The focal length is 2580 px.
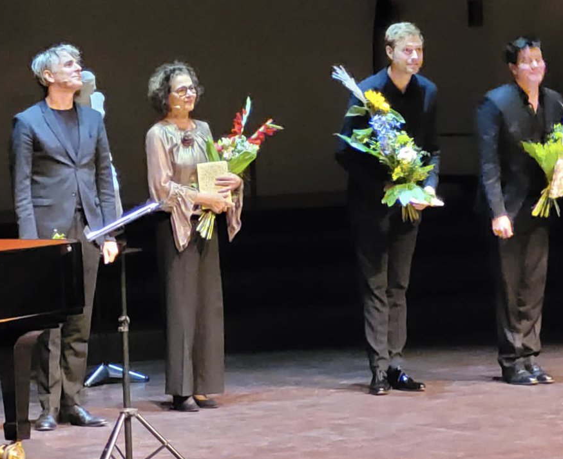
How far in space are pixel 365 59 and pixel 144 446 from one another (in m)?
11.6

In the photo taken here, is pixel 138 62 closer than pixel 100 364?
No

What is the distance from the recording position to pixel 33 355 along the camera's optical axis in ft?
45.1

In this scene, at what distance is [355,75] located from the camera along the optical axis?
21.1 metres

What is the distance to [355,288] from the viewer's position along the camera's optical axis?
618 inches

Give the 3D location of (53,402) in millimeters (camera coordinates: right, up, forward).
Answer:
(-940, -713, 10665)

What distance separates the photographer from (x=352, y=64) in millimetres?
21127

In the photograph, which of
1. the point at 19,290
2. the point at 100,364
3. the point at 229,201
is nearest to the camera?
the point at 19,290

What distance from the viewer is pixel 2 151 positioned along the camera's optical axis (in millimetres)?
19393

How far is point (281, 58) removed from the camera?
68.2 ft

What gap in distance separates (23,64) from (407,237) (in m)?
8.27

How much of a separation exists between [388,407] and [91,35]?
30.3ft

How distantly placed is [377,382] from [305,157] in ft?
30.9

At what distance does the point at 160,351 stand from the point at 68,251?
5.16 metres

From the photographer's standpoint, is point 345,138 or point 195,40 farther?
point 195,40

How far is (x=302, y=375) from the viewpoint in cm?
1269

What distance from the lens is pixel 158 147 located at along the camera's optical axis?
35.9ft

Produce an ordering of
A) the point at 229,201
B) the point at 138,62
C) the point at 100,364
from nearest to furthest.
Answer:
the point at 229,201, the point at 100,364, the point at 138,62

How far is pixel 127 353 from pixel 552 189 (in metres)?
3.46

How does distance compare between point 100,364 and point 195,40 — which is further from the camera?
point 195,40

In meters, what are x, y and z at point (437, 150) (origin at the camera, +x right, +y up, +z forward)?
(0.71, 0.36, 11.82)

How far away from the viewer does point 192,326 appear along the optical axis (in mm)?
11216

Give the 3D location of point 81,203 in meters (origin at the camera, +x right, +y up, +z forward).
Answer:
(-0.82, 0.11, 10.58)
